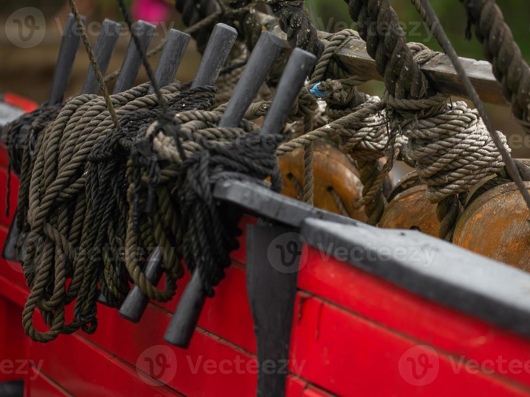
Q: Estimate how far from the lens the round wooden block at (516, 231) is.
(A) 432 centimetres
(B) 265 centimetres
(C) 703 centimetres
(D) 163 centimetres
A: D
Q: What's the range from the camera to the knotted rope at (84, 205)?
(A) 47 centimetres
(B) 25 centimetres
(C) 87 centimetres
(D) 163 centimetres
A: D
Q: Find the distance between the surface at (511, 85) and the camera.
(A) 83 centimetres
(B) 47 centimetres
(C) 147 centimetres
A: C
Q: What's the camera depth reading for the surface at (213, 322)?
(A) 237 centimetres
(B) 531 centimetres
(C) 158 centimetres
(D) 354 centimetres
A: C
Q: Taking depth into account, what's the distance between the round wooden block at (516, 231) and the surface at (511, 85)?
(A) 40 centimetres
(B) 27 centimetres
A: B
Q: Let me know the depth of the surface at (77, 251).
(A) 99 centimetres
(B) 162 centimetres
A: B
Q: How far apart, point to point, are the knotted rope at (84, 205) and the surface at (77, 251)?
(A) 7 centimetres
(B) 5 centimetres
A: A
